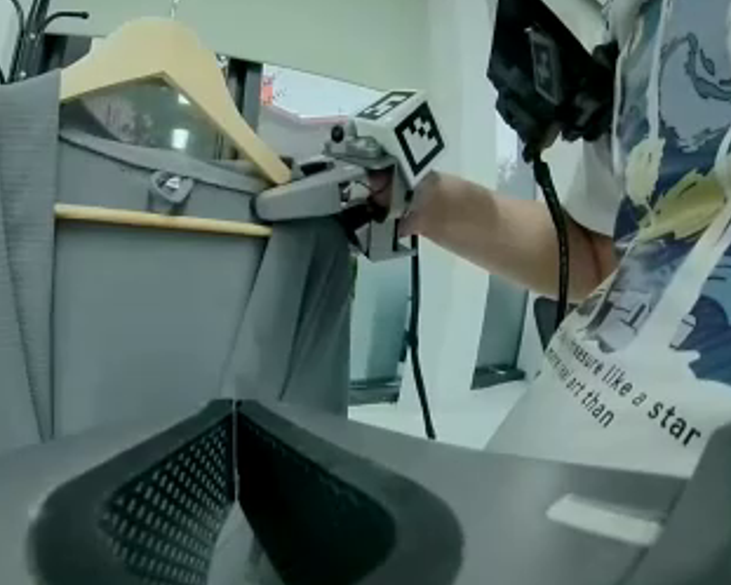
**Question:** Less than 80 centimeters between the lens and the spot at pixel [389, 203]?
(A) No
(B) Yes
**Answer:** B

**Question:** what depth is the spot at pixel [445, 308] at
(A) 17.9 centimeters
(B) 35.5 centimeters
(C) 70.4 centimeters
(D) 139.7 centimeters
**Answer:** D

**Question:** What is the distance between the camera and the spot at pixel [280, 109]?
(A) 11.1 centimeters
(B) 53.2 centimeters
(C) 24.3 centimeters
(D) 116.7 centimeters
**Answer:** D

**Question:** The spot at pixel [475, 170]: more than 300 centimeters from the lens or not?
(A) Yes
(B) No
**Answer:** B

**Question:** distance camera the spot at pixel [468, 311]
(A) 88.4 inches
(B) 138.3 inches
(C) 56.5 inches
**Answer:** C

